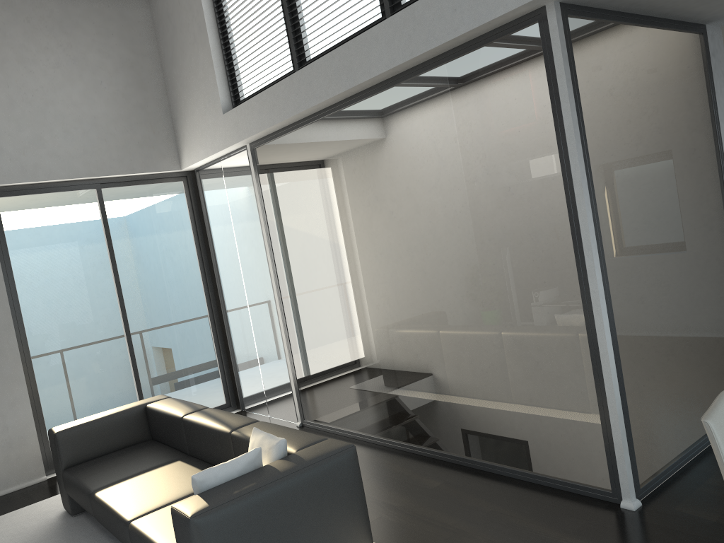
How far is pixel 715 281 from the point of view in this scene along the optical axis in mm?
4177

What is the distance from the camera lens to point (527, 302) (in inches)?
145

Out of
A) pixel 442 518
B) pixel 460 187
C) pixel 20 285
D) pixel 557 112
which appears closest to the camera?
pixel 557 112

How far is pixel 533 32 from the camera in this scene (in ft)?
10.9

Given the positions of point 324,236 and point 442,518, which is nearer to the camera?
point 442,518

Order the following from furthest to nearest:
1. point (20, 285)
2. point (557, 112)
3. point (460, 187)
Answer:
point (20, 285) → point (460, 187) → point (557, 112)

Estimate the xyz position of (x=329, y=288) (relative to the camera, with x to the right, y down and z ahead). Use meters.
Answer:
(-0.27, 0.14, 5.22)

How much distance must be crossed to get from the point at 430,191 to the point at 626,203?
1.20 metres

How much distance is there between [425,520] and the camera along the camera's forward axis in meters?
3.65

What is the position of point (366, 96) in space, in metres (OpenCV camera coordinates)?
(0.03, -1.24, 4.44)

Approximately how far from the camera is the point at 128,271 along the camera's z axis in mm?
6417

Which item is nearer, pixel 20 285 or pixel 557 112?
pixel 557 112

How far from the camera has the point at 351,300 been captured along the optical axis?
5010 millimetres

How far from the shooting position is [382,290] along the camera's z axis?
468cm

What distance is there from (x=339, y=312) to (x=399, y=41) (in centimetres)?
223

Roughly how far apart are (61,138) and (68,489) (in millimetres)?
3295

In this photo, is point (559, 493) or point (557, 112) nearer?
point (557, 112)

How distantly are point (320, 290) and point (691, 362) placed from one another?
111 inches

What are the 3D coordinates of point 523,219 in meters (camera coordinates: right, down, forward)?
(0.93, -0.30, 3.60)

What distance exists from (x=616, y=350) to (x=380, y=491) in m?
1.79

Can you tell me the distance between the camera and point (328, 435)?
5.52 metres

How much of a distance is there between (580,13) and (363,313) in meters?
2.59

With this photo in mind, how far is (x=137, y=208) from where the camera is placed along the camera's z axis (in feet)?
21.4
